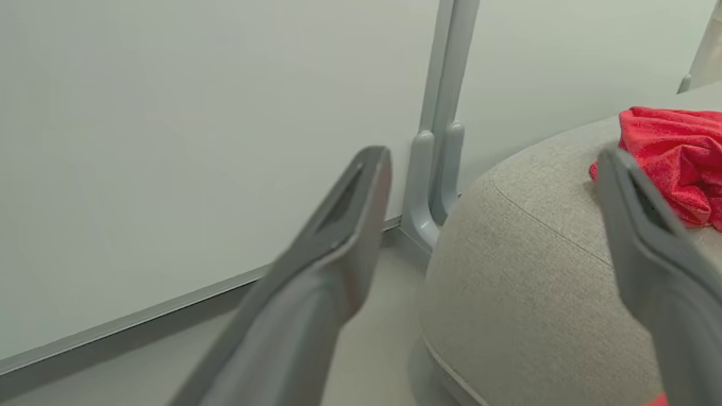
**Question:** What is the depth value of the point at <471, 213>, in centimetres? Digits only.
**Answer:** 53.9

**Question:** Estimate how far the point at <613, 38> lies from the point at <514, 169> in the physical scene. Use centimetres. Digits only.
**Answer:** 63.0

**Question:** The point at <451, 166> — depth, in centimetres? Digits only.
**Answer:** 86.7

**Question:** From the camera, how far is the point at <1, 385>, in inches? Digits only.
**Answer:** 27.0

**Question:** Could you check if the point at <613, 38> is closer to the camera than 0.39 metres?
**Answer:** no

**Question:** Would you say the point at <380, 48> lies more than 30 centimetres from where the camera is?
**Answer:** yes

